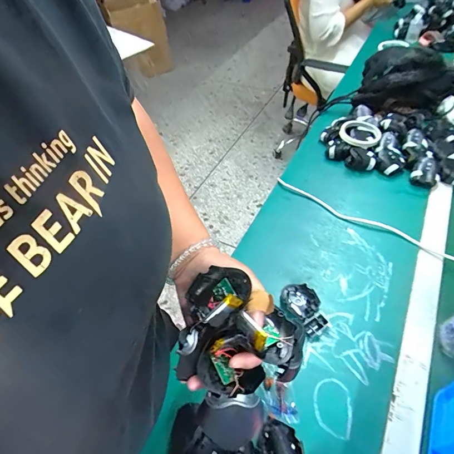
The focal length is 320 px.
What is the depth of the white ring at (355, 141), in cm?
74.7
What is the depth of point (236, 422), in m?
0.250
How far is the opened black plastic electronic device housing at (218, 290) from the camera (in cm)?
28.3
